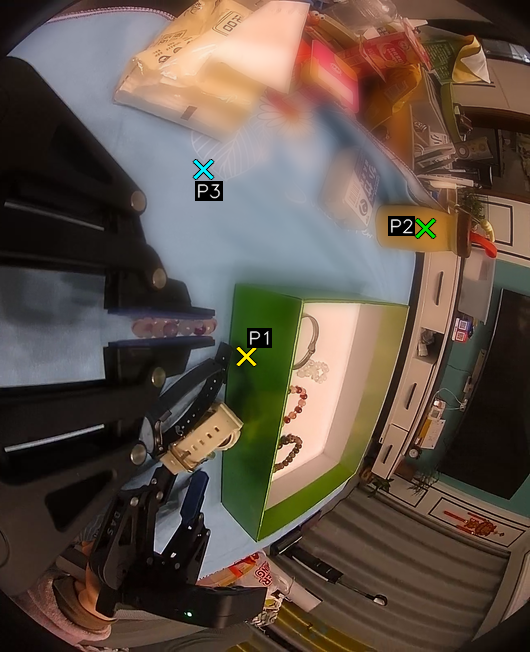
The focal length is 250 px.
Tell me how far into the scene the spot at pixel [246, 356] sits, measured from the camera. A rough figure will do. 19 centimeters
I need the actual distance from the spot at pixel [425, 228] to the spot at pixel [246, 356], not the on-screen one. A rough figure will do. 28 centimeters
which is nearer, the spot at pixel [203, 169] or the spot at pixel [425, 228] the spot at pixel [203, 169]
